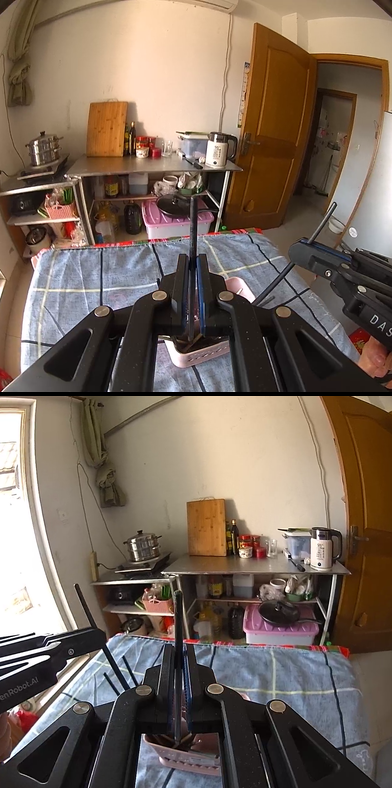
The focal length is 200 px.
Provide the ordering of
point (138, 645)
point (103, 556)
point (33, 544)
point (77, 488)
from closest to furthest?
point (138, 645) → point (33, 544) → point (77, 488) → point (103, 556)

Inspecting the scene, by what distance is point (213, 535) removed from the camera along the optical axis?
58.35 inches

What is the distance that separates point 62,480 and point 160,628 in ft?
4.893

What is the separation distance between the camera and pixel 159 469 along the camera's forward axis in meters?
1.427

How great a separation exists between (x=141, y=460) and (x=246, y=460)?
2.891 ft

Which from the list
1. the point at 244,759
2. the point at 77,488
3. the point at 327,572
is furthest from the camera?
the point at 77,488

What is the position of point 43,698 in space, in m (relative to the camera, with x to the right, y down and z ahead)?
(-1.038, 0.741, 0.936)

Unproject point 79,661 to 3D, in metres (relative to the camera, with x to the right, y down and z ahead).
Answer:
(-0.949, 0.564, 1.370)

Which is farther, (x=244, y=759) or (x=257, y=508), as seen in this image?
(x=257, y=508)

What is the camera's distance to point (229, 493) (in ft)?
4.534

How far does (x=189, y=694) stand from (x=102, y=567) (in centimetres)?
168.6

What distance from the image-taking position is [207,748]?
22.2 centimetres

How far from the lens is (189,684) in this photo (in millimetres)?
81

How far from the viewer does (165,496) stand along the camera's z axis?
1518mm

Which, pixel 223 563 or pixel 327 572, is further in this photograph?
pixel 223 563

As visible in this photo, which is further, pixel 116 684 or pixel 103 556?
pixel 103 556

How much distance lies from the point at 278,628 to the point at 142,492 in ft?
4.952

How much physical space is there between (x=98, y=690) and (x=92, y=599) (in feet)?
3.939

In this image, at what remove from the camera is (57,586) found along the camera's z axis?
1.202m

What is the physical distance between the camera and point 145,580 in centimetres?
128.7

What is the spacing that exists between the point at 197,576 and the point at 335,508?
4.146ft

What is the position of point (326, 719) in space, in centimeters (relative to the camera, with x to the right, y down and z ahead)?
(28.2, 25.8, 28.6)

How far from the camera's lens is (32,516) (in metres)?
0.956
